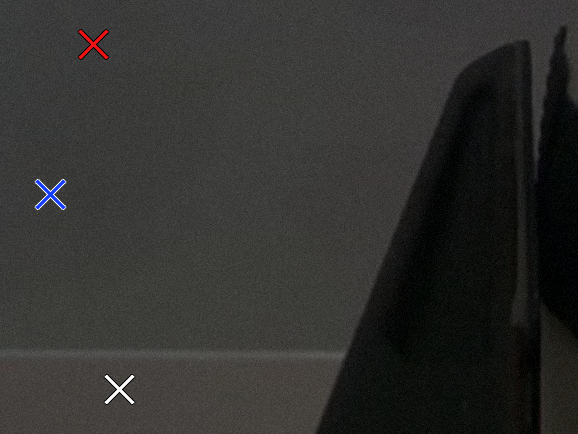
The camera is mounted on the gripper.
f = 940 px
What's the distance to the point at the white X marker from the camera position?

About 61.9 centimetres.

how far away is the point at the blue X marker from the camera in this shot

That's 61.1 centimetres.

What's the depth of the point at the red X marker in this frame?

It's 55.0 centimetres away.

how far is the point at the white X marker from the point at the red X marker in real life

~21.0 centimetres

